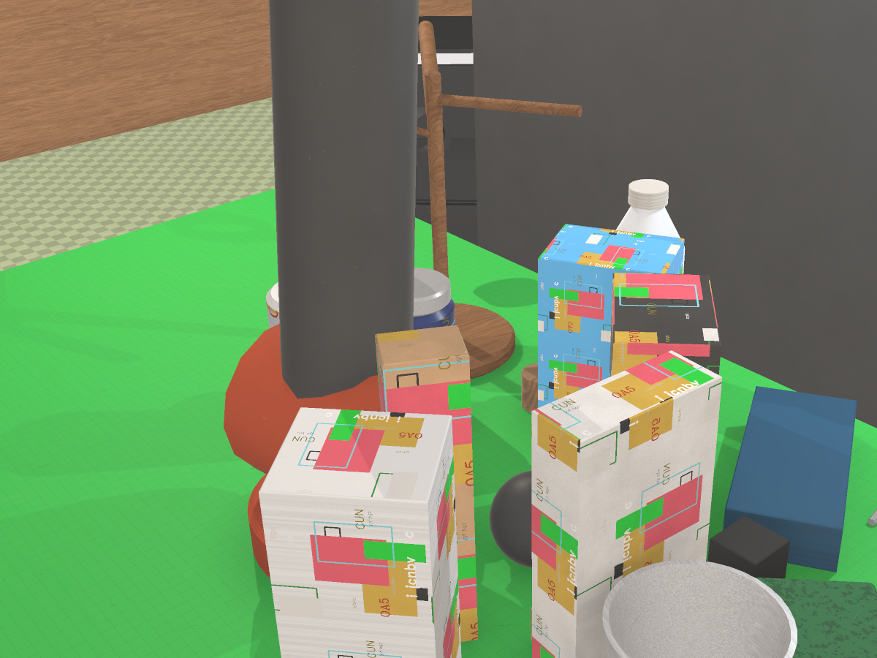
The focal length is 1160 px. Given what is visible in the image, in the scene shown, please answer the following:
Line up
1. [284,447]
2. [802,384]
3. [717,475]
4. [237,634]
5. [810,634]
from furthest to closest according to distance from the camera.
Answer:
[802,384] → [717,475] → [237,634] → [810,634] → [284,447]

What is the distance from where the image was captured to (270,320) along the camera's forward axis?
0.840m

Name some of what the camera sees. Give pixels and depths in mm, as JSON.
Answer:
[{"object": "cube", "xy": [750, 549], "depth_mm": 704}]

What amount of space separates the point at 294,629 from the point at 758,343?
0.854 m

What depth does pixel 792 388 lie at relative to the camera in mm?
1261

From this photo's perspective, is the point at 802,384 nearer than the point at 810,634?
No

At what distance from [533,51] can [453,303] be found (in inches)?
24.80

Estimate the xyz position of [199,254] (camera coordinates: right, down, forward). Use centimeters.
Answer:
(-24.8, -7.8, 120.8)

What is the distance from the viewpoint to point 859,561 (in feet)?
2.434

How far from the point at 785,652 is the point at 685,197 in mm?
807

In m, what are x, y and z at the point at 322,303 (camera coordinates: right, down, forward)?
(-0.066, -0.014, 0.666)

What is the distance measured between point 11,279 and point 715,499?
742 millimetres

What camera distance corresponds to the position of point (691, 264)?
1.320 metres

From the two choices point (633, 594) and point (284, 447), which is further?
point (633, 594)

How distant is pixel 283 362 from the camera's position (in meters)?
0.706

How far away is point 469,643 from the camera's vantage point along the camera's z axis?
0.691 m

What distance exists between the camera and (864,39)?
1.059 m

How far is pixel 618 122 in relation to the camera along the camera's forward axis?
133.7cm
